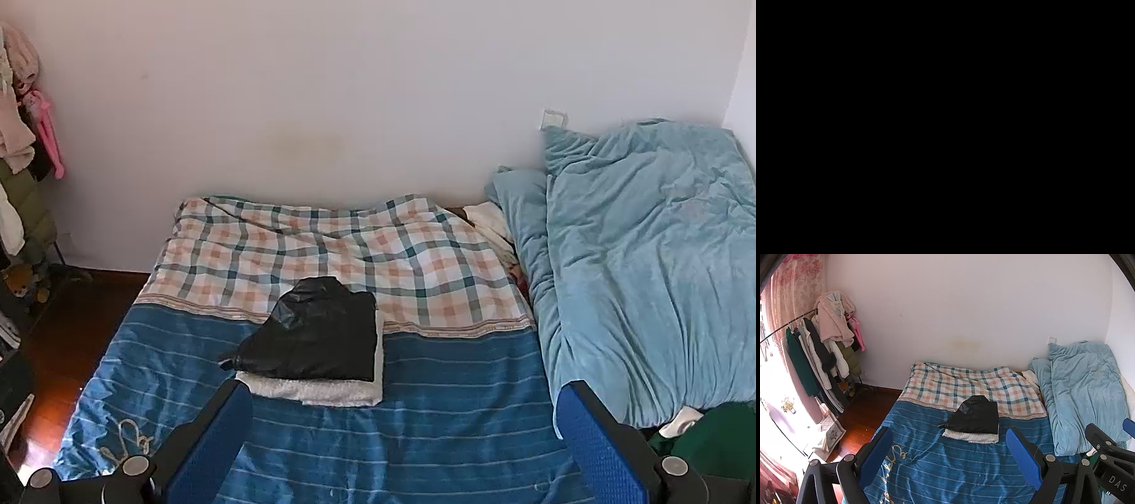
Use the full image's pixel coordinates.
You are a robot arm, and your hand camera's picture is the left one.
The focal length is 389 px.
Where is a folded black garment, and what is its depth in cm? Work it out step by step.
Pixel: (316, 335)
Opposite edges: (261, 325), (376, 331)
Apparent size = √((376 − 261)² + (331 − 325)²) = 115 px
True size ≈ 26.1 cm
Depth = focal length × true size / apparent size = 389 × 26.1 / 115 = 88.3 cm
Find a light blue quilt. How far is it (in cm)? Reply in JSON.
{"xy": [657, 263], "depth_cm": 108.1}
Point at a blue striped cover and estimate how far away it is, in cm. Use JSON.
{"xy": [407, 476], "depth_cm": 73.1}
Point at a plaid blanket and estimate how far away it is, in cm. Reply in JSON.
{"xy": [332, 250], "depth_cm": 120.8}
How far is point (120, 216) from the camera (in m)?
1.405
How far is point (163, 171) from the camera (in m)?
1.293
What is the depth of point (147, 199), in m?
1.365
